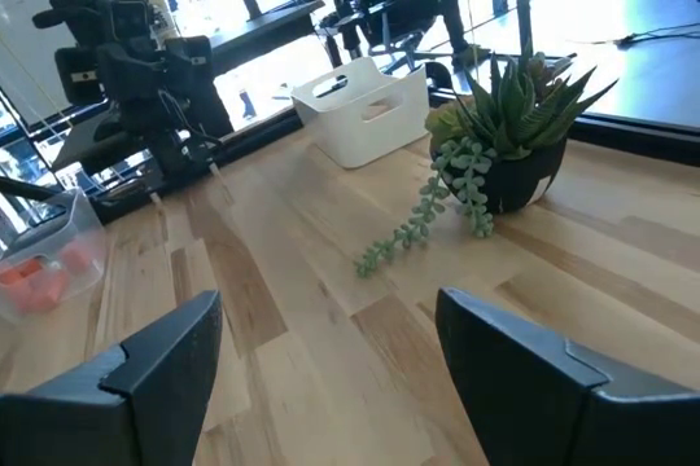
<question>Report the distance the white bin @ (355,135) lies ahead of the fingertips along the gripper's heading. [cm]</question>
<answer>41.0 centimeters</answer>
<question>In order to align with the white bin @ (355,135), should the arm translate left or right?</question>
<answer>Right</answer>
